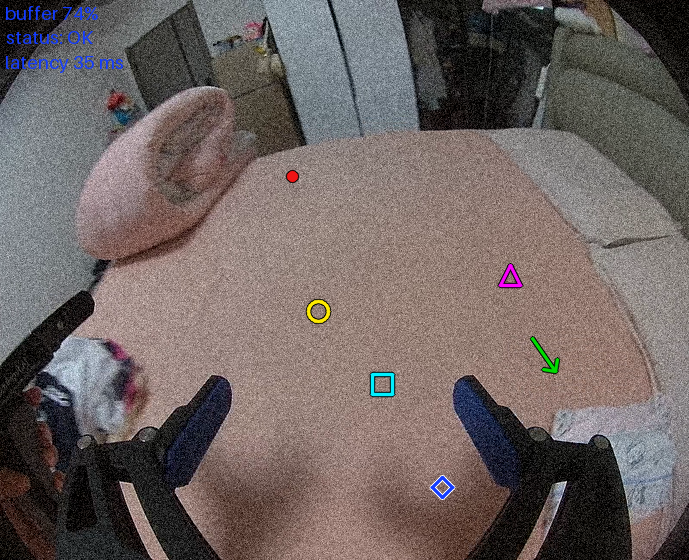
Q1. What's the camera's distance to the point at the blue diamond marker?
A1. 7.2 inches

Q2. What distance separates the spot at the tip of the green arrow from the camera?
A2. 8.3 inches

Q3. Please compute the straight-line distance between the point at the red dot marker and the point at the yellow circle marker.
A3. 17.4 inches

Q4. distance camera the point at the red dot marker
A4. 24.7 inches

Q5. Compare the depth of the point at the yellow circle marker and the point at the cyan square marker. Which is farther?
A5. the point at the yellow circle marker

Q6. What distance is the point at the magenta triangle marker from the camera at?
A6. 11.9 inches

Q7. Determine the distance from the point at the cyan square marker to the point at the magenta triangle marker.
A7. 8.7 inches

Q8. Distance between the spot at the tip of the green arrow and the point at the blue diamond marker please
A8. 6.8 inches

